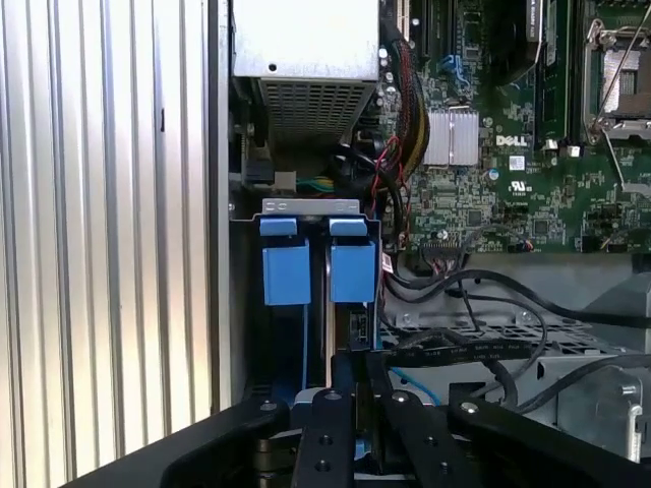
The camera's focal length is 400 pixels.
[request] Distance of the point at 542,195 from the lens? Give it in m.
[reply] Somewhere near 0.334m.
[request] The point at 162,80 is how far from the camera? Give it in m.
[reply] The point at 162,80 sits about 0.323m away.
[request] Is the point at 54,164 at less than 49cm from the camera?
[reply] Yes.
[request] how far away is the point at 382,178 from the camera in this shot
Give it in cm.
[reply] The depth is 24.4cm.
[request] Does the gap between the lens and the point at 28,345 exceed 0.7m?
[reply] No.
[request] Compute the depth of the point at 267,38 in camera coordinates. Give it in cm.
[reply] That's 16.8cm.
